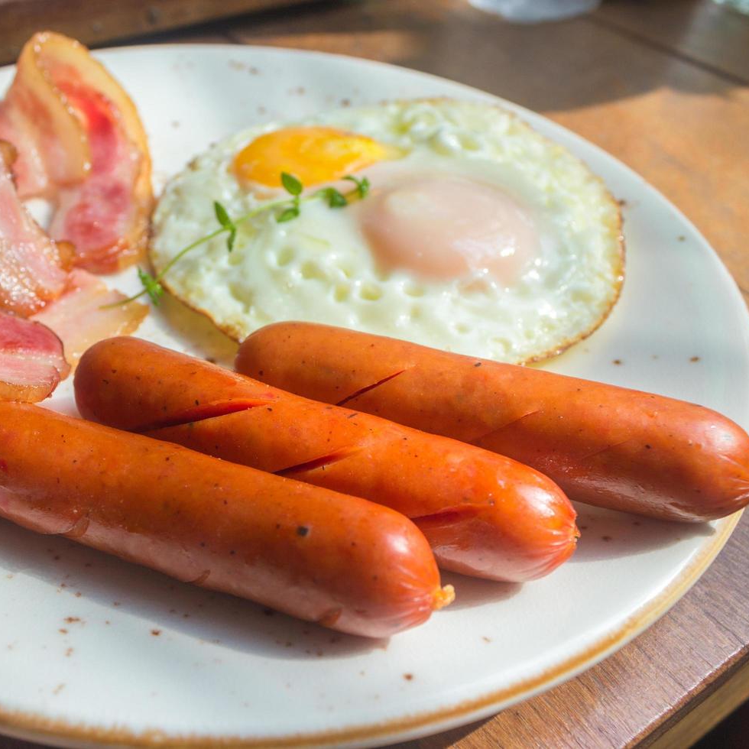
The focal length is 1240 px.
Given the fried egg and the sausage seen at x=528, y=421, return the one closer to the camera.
The sausage
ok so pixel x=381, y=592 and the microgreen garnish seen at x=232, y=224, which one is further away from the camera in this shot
The microgreen garnish seen at x=232, y=224
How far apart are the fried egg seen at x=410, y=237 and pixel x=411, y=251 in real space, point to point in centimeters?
0.4 cm
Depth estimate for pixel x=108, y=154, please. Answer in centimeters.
34.7 cm
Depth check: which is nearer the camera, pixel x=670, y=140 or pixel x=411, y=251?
Pixel x=411, y=251
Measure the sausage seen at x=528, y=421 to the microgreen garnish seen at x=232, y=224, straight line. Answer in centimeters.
10.3 cm
